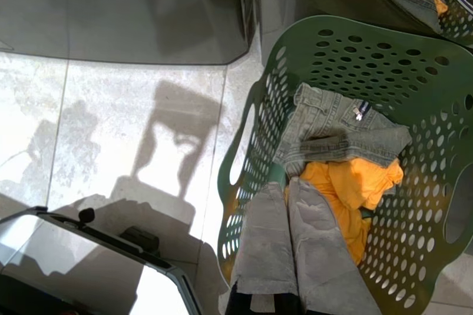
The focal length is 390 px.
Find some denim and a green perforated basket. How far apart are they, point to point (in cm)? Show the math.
Denim: at (327, 136), depth ~ 67.9 cm
Green perforated basket: at (419, 78), depth ~ 56.5 cm
Difference across the image ~ 13.3 cm
Depth difference = 67.9 - 56.5 = 11.4 cm
Straight-line distance = sqrt(difference across the image**2 + depth difference**2) = sqrt(13.3**2 + 11.4**2) = 17.5 cm
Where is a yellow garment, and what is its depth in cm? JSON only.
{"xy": [353, 182], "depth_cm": 66.8}
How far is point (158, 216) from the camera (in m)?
0.81
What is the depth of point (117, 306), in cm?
58.4
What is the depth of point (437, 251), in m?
0.51
